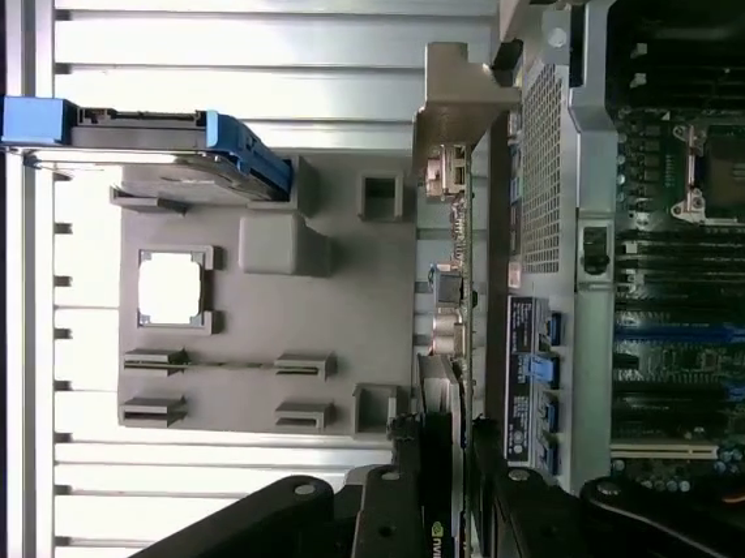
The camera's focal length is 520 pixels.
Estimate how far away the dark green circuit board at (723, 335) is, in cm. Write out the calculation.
Physical span ≈ 25.0 cm
Edges: (723, 123), (723, 473)
Span in the image = 473 − 123 = 350 px
Distance from the camera = focal length × physical span ÷ span in the image = 520 × 25.0 ÷ 350 = 37.1 cm
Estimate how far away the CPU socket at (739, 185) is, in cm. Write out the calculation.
Physical span ≈ 7.1 cm
Edges: (739, 224), (741, 123)
Span in the image = √((741 − 739)² + (224 − 123)²) = 101 px
Distance from the camera = focal length × physical span ÷ span in the image = 520 × 7.1 ÷ 101 = 36.6 cm
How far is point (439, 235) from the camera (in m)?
0.386
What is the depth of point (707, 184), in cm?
36.2
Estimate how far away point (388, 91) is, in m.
0.383
